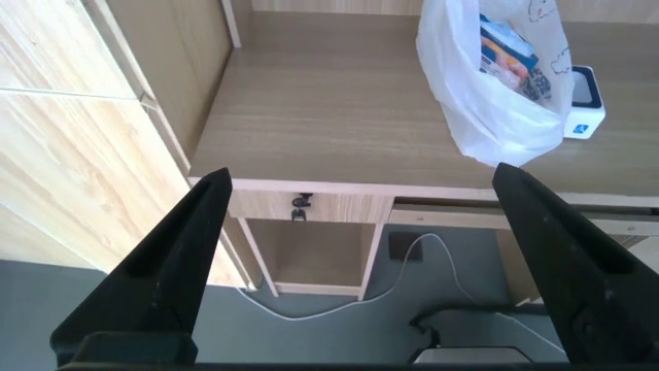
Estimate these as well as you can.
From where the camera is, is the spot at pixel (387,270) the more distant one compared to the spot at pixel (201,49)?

yep

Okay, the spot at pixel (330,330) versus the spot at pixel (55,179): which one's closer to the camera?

spot at pixel (55,179)

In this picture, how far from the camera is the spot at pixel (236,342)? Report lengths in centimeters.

102.8

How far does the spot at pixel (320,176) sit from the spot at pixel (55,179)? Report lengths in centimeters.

48.4

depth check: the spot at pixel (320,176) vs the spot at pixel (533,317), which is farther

spot at pixel (533,317)

